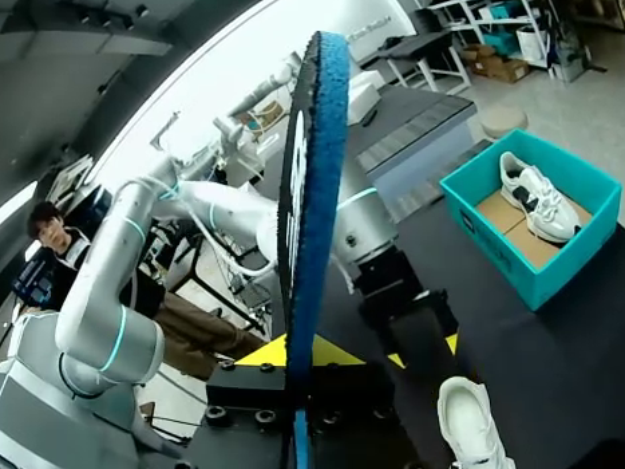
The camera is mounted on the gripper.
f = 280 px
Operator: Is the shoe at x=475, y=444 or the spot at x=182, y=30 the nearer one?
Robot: shoe at x=475, y=444
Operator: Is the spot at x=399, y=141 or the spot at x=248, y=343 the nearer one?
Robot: spot at x=399, y=141
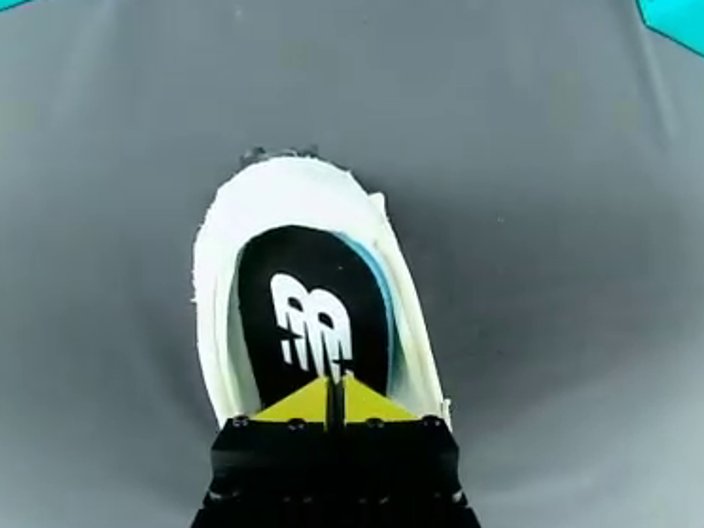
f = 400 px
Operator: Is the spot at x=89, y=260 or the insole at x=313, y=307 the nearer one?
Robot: insole at x=313, y=307
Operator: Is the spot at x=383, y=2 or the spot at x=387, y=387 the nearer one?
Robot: spot at x=387, y=387
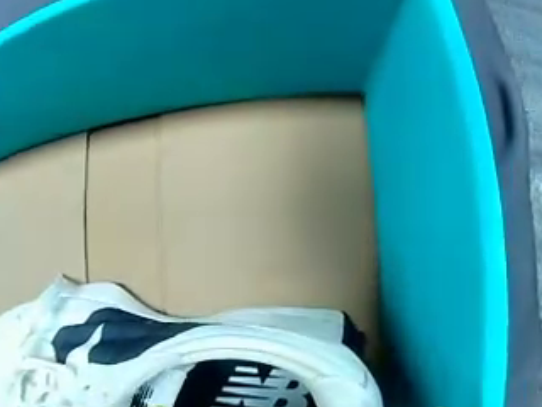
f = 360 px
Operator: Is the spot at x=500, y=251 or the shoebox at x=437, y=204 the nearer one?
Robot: spot at x=500, y=251
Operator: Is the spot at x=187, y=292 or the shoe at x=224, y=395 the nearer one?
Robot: shoe at x=224, y=395
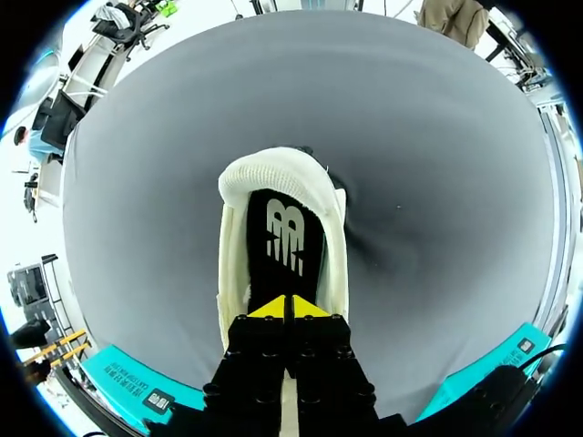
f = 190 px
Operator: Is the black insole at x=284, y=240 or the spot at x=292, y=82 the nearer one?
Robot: black insole at x=284, y=240
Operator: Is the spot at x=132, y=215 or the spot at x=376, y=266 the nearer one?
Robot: spot at x=376, y=266
